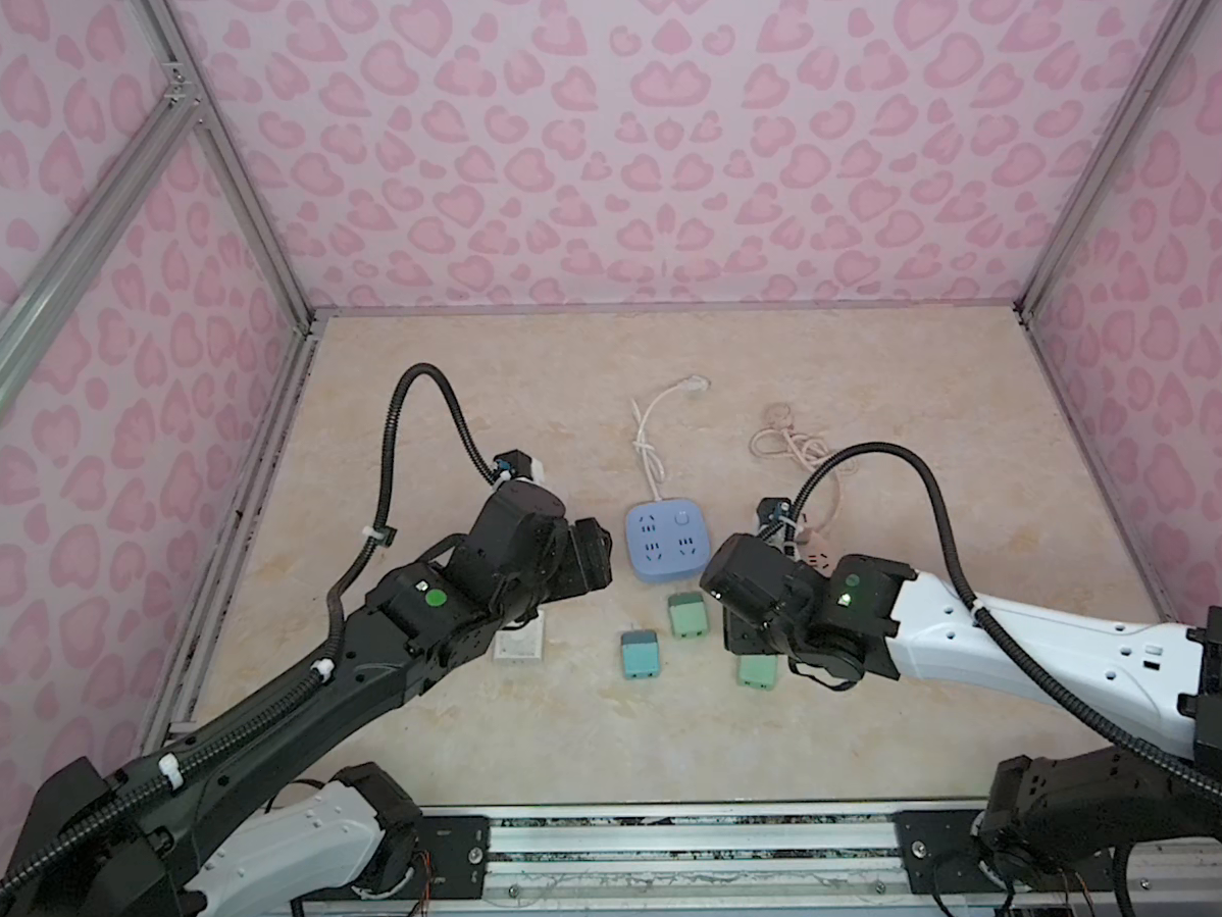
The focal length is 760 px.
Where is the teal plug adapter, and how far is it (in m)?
(642, 653), 0.862 m
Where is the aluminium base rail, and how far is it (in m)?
(759, 866), 0.754 m
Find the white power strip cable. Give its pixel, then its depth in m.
(694, 384), 1.112 m
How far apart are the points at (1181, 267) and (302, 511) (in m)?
1.167
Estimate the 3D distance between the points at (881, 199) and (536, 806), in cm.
90.3
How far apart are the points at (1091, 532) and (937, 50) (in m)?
0.642
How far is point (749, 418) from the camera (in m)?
1.095
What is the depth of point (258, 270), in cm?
115.8
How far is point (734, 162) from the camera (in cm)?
107.1
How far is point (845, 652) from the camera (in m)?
0.560
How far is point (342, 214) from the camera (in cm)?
112.6
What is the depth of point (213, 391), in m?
1.040
